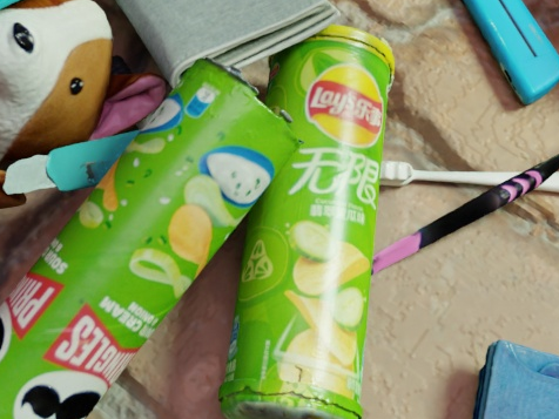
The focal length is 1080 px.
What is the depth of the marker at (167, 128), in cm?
62.1
